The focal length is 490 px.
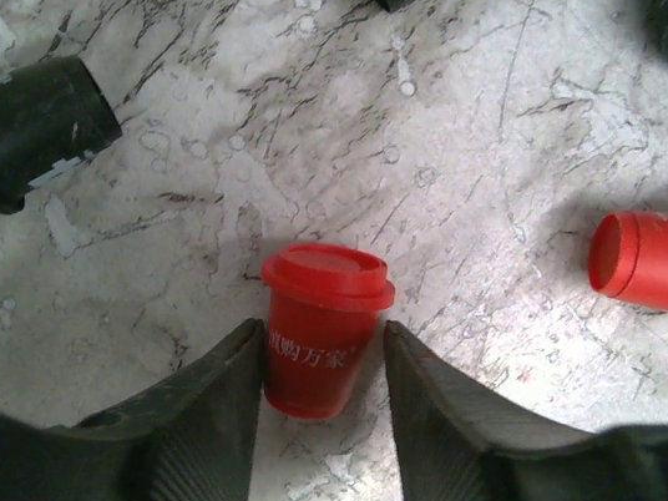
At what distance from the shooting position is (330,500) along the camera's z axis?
156mm

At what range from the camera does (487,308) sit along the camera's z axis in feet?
0.51

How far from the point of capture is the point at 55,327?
5.95 inches

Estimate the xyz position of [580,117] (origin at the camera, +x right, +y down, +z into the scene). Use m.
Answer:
(0.076, -0.041, 0.152)

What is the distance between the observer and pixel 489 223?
0.15m

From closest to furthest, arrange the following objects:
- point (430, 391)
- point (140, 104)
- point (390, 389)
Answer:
point (430, 391), point (390, 389), point (140, 104)

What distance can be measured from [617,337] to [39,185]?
0.590 ft

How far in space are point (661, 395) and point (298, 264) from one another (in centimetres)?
12.9

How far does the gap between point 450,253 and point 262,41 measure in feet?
0.28

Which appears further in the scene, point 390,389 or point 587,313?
point 587,313

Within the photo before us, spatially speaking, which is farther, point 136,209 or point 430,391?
point 136,209

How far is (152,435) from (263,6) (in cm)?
12.9

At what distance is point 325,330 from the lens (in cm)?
12.3

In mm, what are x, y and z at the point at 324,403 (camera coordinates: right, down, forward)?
(-3, 41, 131)

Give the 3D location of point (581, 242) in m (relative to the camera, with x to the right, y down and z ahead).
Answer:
(0.078, -0.002, 0.154)

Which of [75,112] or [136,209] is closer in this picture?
[75,112]

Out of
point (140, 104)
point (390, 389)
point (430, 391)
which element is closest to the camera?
point (430, 391)

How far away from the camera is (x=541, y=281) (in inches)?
6.07

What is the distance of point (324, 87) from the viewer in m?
0.15

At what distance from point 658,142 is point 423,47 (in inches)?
3.11

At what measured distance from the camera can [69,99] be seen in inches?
4.89

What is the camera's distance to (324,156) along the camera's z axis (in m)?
0.15

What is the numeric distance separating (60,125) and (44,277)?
0.05 metres
